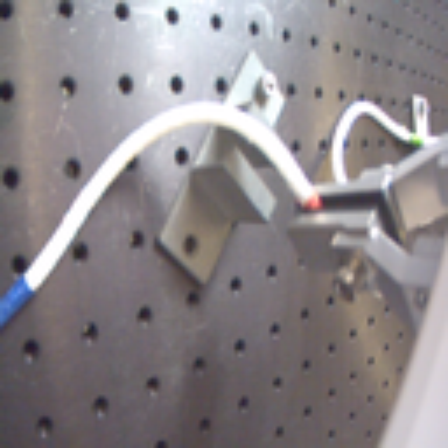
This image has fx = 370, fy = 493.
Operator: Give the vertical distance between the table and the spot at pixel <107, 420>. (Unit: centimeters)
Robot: 0.0 cm
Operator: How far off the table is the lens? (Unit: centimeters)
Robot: 14.0 cm
